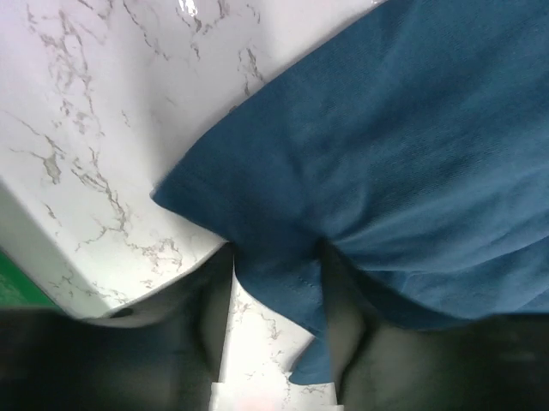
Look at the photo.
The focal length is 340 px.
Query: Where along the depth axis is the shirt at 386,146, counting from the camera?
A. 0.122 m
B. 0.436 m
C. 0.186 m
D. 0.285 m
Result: A. 0.122 m
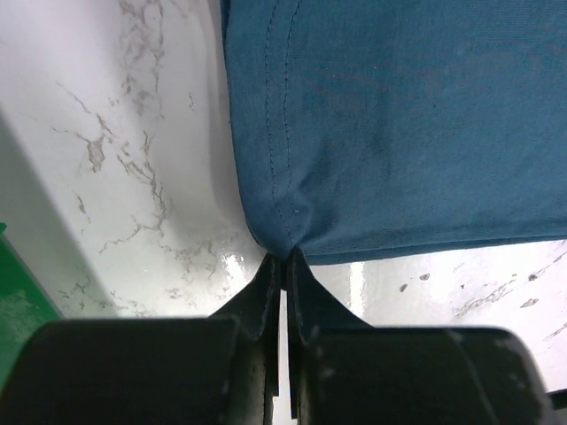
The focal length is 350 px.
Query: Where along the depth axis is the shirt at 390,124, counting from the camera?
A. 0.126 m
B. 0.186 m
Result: A. 0.126 m
